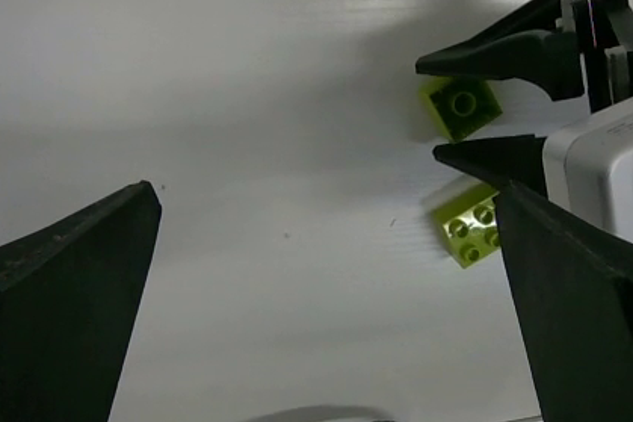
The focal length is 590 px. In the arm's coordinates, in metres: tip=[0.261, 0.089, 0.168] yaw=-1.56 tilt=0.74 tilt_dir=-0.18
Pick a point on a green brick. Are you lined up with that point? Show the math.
Green brick: at (461, 105)
Spot straight below the gripper: (281, 114)
Gap right in the picture ≈ 0.093 m
Gap up in the picture ≈ 0.005 m
Picture right, in the arm's axes = (cos(yaw), sin(yaw)) = (cos(-1.56), sin(-1.56)) = (0.011, -1.000)
Picture up, in the arm's axes = (-sin(yaw), cos(yaw)) = (1.000, 0.011)
Move = gap right · picture right + gap up · picture up = 0.093 · (0.011, -1.000) + 0.005 · (1.000, 0.011) = (0.006, -0.093) m
Target = tip + move = (0.261, 0.089) + (0.006, -0.093) = (0.267, -0.004) m
Length of the move = √(0.006² + (-0.093)²) = 0.093 m
Lined up (within 0.02 m)? 0.093 ≥ 0.02, so no
